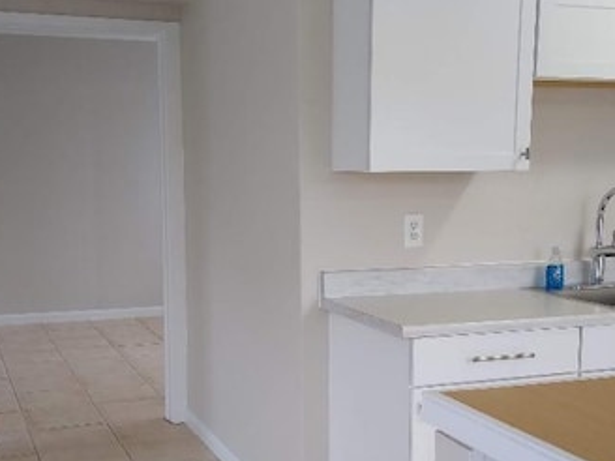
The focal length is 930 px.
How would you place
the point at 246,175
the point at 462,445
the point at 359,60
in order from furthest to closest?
the point at 246,175 → the point at 359,60 → the point at 462,445

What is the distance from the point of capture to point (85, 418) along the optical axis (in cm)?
488

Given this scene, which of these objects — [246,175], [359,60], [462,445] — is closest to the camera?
[462,445]

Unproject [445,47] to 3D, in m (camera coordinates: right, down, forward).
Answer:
(0.43, -0.57, 3.00)

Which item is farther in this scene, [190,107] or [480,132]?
[190,107]

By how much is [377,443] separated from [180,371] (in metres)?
2.11

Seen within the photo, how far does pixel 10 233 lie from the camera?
7.50 metres

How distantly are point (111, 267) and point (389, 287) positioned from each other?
196 inches

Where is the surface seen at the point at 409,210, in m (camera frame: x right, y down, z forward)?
(0.36, -0.07, 3.32)

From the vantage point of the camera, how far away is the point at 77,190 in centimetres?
770

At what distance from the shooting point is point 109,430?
15.3 feet

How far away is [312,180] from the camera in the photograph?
319cm

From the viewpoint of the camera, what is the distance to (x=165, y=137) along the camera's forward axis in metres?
4.65

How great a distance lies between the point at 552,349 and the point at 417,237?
2.25ft

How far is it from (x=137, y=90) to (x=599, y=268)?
17.0 ft

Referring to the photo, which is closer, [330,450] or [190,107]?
[330,450]

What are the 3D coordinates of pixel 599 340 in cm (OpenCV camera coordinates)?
(91, 35, 292)

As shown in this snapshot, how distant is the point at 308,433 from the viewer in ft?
10.7

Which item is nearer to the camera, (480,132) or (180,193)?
(480,132)

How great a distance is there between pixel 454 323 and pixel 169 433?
2325mm

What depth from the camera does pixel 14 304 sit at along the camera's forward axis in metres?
7.59

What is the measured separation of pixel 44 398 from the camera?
531 centimetres

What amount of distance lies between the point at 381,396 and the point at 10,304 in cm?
542
